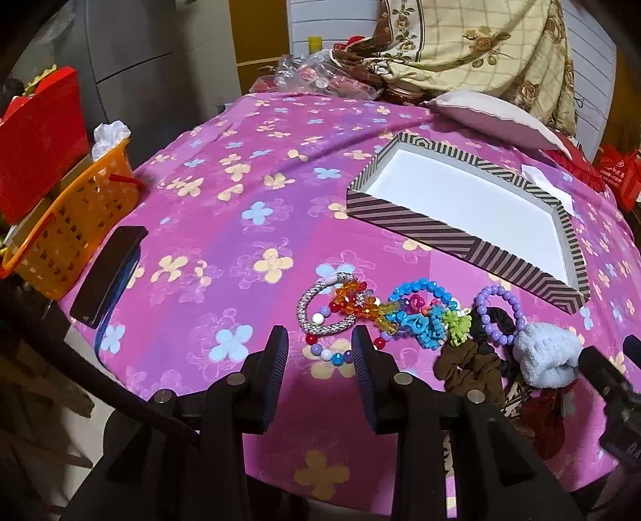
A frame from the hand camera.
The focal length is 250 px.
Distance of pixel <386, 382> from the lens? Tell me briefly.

Pixel <386, 382> appears at a camera distance of 0.078m.

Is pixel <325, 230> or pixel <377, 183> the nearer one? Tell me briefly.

Looking at pixel <325, 230> and pixel <377, 183>, the camera sits closer to pixel <325, 230>.

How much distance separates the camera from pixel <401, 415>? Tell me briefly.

Pixel <401, 415> sits 0.064m from the camera.

